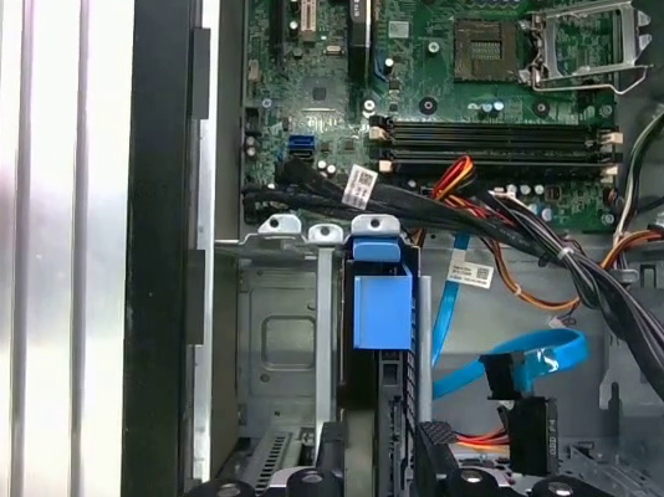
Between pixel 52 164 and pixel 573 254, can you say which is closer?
pixel 573 254

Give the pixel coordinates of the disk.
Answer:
[382, 326]

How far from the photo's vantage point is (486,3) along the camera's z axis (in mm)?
323

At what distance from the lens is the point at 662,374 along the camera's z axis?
20.4 cm

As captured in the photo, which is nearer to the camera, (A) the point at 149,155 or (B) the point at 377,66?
(A) the point at 149,155

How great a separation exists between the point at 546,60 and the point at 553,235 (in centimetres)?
13.3

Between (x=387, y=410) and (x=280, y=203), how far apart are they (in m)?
0.160

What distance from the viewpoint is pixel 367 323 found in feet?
0.572

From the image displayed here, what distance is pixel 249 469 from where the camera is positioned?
0.850ft

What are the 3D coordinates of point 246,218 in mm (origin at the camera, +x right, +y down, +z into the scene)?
(-54, -19, 316)

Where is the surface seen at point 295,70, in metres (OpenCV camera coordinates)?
(-0.024, -0.116, 0.324)

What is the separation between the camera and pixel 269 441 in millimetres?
299

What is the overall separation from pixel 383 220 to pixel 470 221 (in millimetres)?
91

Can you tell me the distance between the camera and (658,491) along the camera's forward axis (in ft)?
0.862

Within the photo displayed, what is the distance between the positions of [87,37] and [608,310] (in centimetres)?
36.9

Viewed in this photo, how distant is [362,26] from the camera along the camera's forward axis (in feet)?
0.837

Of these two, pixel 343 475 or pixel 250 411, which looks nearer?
pixel 343 475

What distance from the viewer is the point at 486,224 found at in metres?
0.253
